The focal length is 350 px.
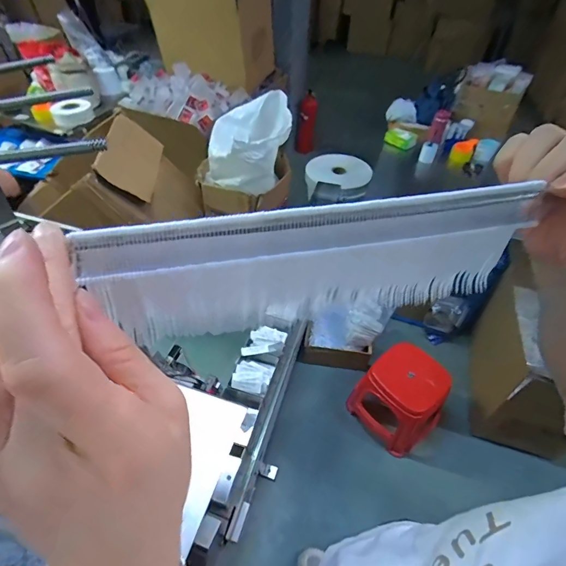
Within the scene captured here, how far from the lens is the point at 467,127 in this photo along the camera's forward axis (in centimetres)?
163.6

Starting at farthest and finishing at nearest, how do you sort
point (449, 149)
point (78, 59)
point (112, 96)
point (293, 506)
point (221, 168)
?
point (112, 96)
point (78, 59)
point (449, 149)
point (221, 168)
point (293, 506)

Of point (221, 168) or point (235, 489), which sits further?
point (221, 168)

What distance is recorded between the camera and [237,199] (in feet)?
4.812

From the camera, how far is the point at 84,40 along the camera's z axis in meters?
1.897

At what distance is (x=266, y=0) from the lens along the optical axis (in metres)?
1.972

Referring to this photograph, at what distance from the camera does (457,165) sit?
173.2 centimetres

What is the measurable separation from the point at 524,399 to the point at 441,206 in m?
1.406

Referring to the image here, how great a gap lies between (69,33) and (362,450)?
254.3 centimetres

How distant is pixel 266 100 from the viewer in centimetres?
158.5

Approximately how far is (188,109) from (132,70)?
0.600 metres

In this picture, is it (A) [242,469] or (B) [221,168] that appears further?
(B) [221,168]

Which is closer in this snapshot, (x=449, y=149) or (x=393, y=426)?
(x=393, y=426)

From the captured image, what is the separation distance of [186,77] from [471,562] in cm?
220.9

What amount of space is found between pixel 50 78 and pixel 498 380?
99.15 inches

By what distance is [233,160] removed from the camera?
1352 millimetres

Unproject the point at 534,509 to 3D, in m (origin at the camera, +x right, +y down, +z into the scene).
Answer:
(0.170, 0.153, 0.240)

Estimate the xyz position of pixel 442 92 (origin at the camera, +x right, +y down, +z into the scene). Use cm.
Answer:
(71.5, -85.2, 159.1)

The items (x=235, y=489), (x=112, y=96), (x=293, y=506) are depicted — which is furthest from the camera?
(x=112, y=96)

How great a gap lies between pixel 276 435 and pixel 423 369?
23.23 inches

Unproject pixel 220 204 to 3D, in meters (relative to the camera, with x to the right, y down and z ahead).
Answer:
(-0.267, -0.337, 1.517)

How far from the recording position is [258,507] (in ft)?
3.876

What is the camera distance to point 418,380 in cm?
123.2
